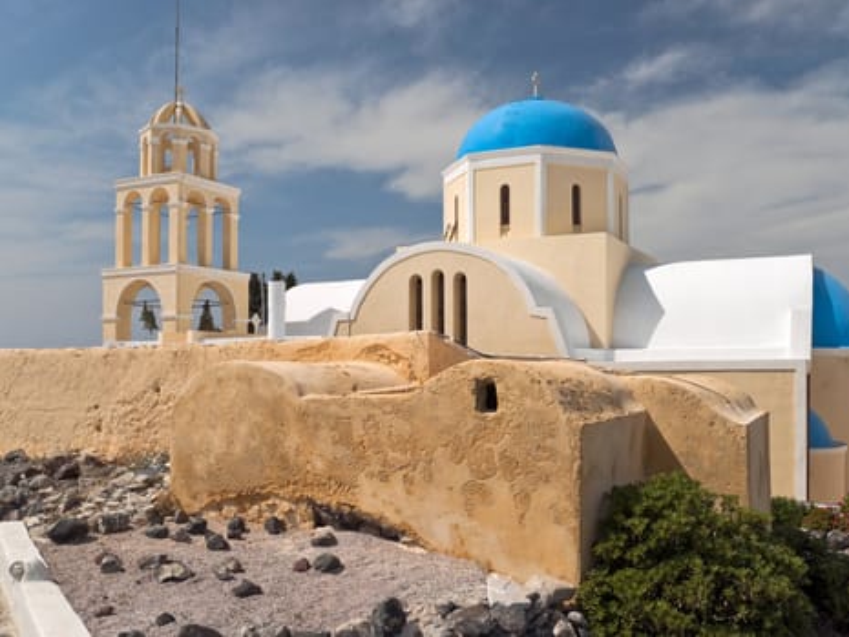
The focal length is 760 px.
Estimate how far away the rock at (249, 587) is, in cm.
462.9
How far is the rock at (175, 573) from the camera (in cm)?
489.1
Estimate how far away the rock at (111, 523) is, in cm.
600.4
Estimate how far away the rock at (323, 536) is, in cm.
550.8
